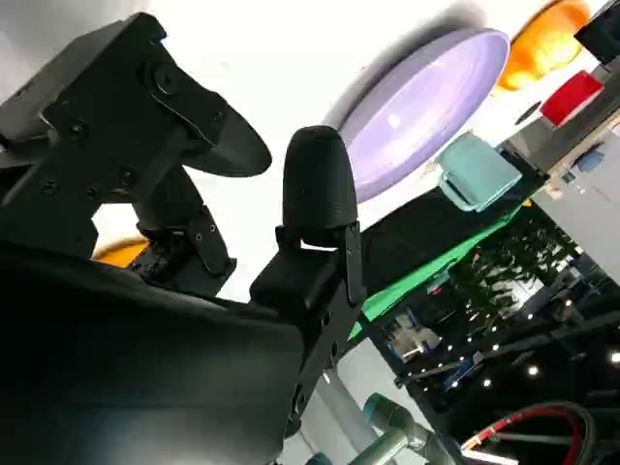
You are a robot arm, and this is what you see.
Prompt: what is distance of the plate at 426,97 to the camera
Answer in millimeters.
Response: Approx. 353 millimeters.

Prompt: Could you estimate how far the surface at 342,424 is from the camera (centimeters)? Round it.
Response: Approx. 167 centimeters.

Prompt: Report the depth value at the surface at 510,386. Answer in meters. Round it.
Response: Approx. 4.76 meters.

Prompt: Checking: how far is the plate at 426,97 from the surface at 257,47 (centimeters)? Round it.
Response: Approx. 22 centimeters.

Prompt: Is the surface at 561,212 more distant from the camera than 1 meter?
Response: Yes.

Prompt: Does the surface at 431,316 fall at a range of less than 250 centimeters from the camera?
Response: No.

